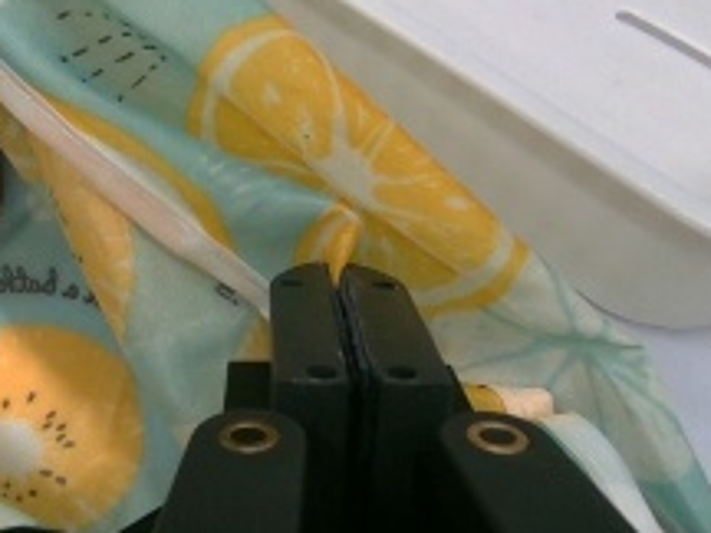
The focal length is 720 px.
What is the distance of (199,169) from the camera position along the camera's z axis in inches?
3.96

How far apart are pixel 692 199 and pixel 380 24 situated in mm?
53

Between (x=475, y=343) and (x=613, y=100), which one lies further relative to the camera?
(x=613, y=100)

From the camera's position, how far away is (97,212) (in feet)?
0.334

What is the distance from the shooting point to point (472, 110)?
0.389 ft

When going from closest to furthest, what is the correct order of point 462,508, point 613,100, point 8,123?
point 462,508
point 8,123
point 613,100

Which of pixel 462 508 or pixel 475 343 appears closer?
pixel 462 508

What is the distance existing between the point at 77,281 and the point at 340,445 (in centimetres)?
7.7

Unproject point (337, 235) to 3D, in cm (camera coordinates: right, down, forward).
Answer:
(-0.3, -0.4, 10.1)

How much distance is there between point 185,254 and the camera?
99mm

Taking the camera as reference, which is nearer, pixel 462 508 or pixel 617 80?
pixel 462 508

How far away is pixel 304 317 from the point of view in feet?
0.277

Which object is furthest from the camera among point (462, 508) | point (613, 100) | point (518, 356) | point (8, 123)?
point (613, 100)

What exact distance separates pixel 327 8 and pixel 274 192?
40mm

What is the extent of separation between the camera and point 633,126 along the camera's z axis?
159 mm

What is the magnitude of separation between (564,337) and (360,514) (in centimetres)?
3.5

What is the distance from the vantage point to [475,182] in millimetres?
133

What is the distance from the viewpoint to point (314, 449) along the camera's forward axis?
74 mm

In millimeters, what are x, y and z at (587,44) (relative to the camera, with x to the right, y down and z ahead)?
(51, -49, 169)

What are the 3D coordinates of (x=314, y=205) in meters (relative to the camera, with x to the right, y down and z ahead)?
(-0.006, -0.008, 0.100)

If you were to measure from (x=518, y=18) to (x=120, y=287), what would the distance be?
116 millimetres

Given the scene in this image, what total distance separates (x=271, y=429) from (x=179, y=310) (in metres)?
0.036

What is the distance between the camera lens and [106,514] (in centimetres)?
10.7
